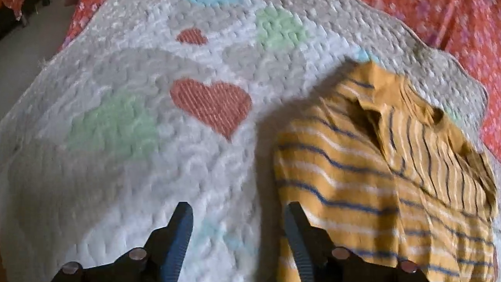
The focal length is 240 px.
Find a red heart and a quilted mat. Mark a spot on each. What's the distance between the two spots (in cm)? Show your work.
Red heart: at (211, 103), depth ≈ 26.3 cm
Quilted mat: at (148, 101), depth ≈ 24.1 cm
Offset across the image ≈ 6.6 cm
Depth offset = 26.3 - 24.1 = 2.2 cm
Straight-line distance = √(offset across the image² + depth offset²) = √(6.6² + 2.2²) = 7.0 cm
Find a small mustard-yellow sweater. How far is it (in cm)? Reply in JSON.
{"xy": [376, 194], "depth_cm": 20.0}
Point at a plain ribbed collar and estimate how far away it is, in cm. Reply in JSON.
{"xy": [418, 105], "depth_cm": 37.0}
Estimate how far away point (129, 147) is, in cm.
19.9
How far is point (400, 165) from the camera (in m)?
0.26
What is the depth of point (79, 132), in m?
0.20
